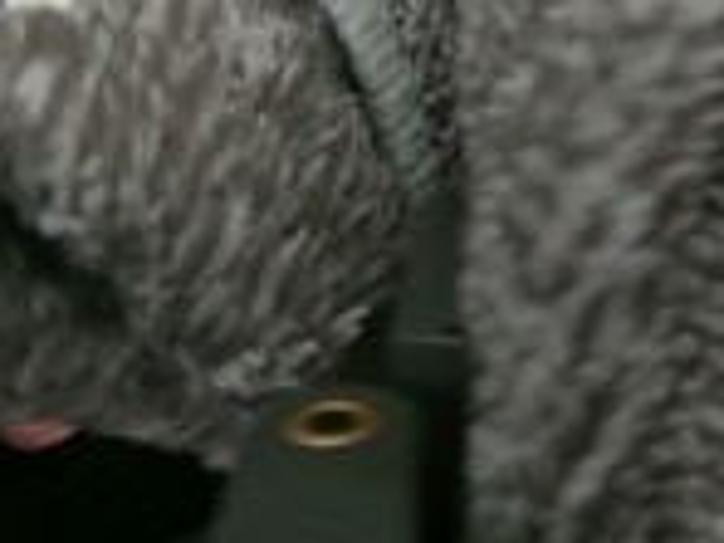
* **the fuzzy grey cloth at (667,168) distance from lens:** 6.8 centimetres
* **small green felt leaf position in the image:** no small green felt leaf in view
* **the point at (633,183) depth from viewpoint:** 6.8 centimetres
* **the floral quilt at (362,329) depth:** no floral quilt visible
